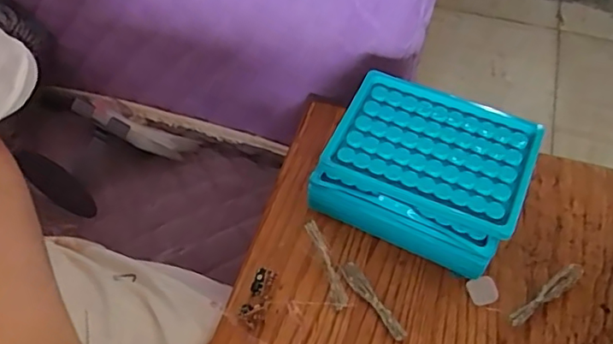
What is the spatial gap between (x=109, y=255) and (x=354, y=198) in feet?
0.619

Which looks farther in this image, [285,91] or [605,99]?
[605,99]

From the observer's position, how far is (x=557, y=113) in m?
1.320

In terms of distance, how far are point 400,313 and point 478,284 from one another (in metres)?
0.059

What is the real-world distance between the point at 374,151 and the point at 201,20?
0.657ft

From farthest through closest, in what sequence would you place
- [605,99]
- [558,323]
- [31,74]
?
[605,99] > [558,323] > [31,74]

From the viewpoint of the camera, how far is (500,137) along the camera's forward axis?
40.0 centimetres

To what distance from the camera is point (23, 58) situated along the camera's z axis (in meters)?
0.308

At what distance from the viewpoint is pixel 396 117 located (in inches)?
16.12

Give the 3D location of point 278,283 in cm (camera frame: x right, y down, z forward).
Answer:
(-2.0, 7.7, 39.0)

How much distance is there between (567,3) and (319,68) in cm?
135.5

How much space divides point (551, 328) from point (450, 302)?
0.068 m

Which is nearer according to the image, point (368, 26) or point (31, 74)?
point (31, 74)

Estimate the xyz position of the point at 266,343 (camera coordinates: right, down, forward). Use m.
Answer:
(-0.026, 0.112, 0.366)

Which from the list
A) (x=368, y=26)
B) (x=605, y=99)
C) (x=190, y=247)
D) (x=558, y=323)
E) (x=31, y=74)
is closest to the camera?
(x=31, y=74)

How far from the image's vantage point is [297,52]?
47.9 centimetres

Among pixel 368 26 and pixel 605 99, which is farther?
pixel 605 99

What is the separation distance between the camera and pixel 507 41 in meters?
1.405

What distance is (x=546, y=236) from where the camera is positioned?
1.386ft

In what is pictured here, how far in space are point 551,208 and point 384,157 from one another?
0.152m

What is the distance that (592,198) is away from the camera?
0.442 meters

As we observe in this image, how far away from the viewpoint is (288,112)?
52.5 centimetres

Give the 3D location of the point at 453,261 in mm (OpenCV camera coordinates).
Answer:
(100, 61, 383)
